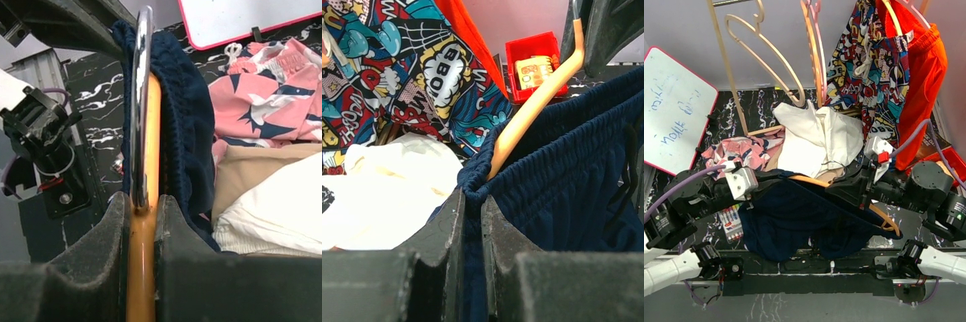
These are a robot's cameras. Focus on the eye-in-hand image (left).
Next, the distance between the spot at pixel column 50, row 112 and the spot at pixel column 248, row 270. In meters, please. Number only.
0.506
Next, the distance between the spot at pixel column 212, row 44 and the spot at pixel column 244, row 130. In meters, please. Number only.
0.240
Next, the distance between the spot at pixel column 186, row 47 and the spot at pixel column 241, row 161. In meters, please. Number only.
0.335
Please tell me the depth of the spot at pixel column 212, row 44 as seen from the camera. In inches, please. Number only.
27.7
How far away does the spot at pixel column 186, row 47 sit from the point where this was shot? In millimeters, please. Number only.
744
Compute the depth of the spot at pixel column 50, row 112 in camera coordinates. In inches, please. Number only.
19.9
